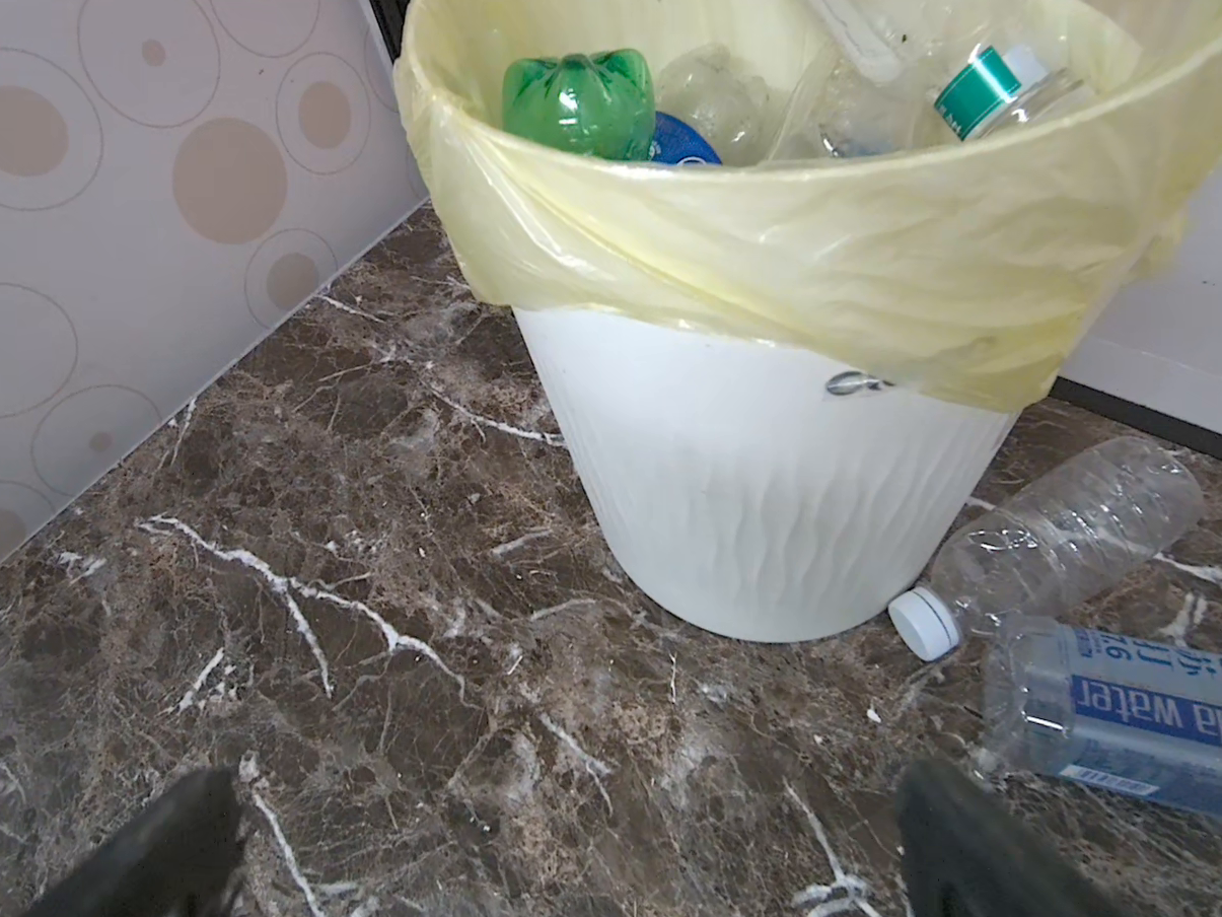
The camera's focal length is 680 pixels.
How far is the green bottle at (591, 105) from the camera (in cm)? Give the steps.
Physical span ~ 6.1 cm
Opposite edges: (501, 105), (654, 105)
Apparent span = 654 - 501 = 153 px
Depth = focal length * physical span / apparent span = 680 * 6.1 / 153 = 27.1 cm
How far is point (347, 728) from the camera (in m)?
0.399
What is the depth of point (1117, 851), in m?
0.304
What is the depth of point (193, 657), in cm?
44.7
